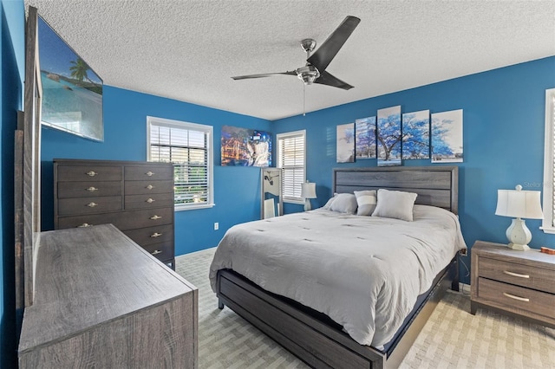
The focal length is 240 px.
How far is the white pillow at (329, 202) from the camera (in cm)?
388.3
